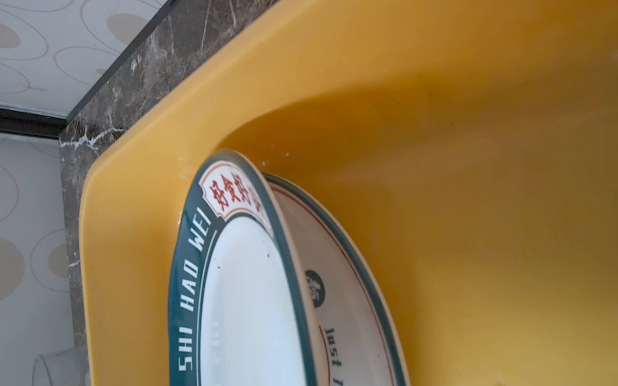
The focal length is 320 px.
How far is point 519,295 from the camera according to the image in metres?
0.110

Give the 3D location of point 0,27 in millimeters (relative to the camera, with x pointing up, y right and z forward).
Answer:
(161, -324, 377)

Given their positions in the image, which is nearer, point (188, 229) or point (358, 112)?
point (358, 112)

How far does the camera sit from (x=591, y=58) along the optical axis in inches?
3.84

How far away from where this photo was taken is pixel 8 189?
54.8 centimetres

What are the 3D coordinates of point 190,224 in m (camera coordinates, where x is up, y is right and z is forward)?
(-0.019, -0.073, 0.204)

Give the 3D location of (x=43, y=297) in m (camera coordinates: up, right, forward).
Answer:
(-0.167, -0.444, 0.550)

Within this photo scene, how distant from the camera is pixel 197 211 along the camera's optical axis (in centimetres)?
19.4

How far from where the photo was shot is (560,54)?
0.100 meters

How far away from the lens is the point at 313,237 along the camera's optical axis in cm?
12.6

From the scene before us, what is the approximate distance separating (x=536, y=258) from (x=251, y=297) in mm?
132

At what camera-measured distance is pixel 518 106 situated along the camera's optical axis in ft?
0.370

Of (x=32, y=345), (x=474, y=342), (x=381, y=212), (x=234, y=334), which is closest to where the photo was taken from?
(x=474, y=342)

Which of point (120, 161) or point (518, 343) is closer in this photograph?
point (518, 343)

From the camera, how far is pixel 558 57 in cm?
10.1

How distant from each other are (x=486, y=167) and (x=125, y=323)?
0.247 metres

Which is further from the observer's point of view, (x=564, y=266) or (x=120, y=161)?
(x=120, y=161)

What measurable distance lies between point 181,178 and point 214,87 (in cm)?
10.7

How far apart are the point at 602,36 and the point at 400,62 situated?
0.057 m

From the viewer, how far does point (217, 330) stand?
199 mm

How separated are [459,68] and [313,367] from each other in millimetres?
100

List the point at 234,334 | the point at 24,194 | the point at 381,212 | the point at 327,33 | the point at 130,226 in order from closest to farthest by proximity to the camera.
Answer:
the point at 327,33 < the point at 381,212 < the point at 234,334 < the point at 130,226 < the point at 24,194

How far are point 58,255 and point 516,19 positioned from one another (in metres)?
0.707
